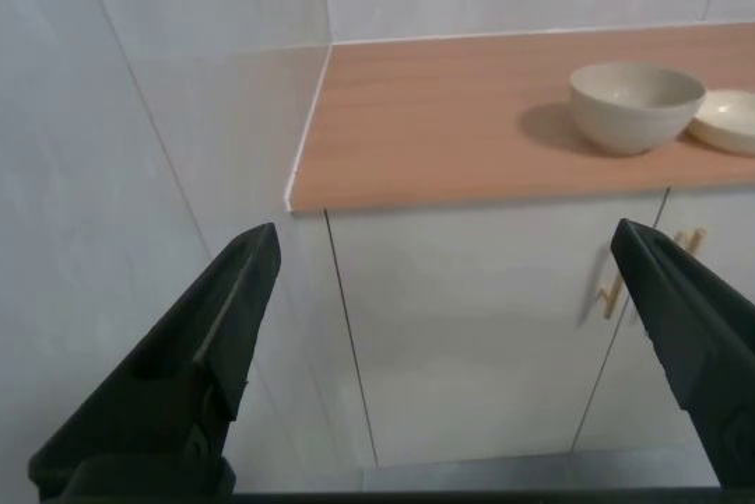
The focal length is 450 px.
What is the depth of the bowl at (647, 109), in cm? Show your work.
Actual size ≈ 12.2 cm
Endpoints: (572, 109), (696, 109)
Size in pixels = 696 − 572 = 124 px
Distance from the camera = focal length × actual size / size in pixels = 450 × 12.2 / 124 = 44.3 cm
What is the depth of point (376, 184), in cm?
46.0
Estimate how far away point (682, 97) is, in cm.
51.8
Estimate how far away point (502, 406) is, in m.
0.807
